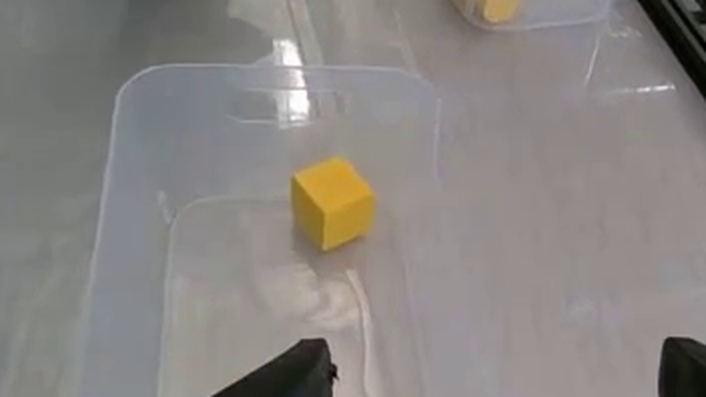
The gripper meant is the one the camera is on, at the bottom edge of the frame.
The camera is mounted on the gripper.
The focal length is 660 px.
Tell me the sideways offset of the orange-yellow block located at x=333, y=197 relative to the end effector.
A) right 5.9 cm
B) left 5.9 cm
B
how far is the orange-yellow block located at x=333, y=197 in front of gripper along the direction its pointing
A) 21.7 cm
B) 36.5 cm
C) 61.5 cm
A
